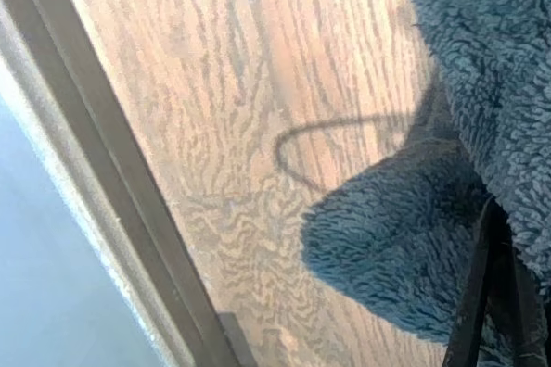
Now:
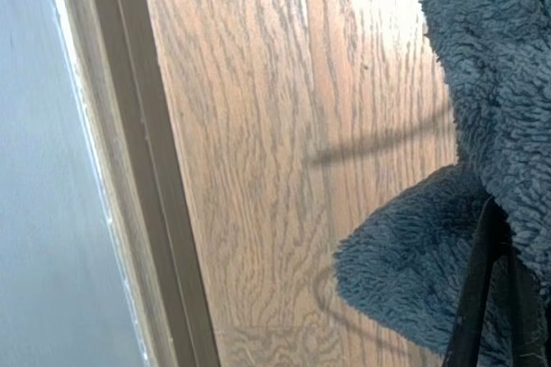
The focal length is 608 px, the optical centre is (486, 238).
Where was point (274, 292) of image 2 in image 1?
[223, 157]
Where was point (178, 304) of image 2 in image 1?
[117, 180]
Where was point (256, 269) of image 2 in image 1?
[198, 133]
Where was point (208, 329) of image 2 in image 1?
[159, 201]
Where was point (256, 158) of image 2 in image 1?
[171, 4]
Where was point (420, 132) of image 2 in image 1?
out of view
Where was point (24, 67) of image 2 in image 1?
out of view
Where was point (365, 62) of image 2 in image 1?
out of view
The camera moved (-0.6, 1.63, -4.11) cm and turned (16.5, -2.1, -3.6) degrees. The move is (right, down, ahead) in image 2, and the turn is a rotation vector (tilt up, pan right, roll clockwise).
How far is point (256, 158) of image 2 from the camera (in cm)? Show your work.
In image 1: (171, 4)
Lens distortion: small
Without the rotation = (171, 4) rotated by (-16.5, 2.1, 3.6) degrees = (227, 175)
Disparity in x = 227 − 256 = -29 px
Pixels from centre = 227 − 486 = -259 px
Depth = (focal length × move right − pixels from centre × move ahead) / disparity = (608 × (-0.6) − (-259) × (-4.11)) / (-29) = (-364.8 − 1064.49) / (-29) = -1429.29 / (-29) = 49.3 cm
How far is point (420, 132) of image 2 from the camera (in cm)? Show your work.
In image 1: out of view, so can't triangulate
Depth by eye ≈ 47.0 cm
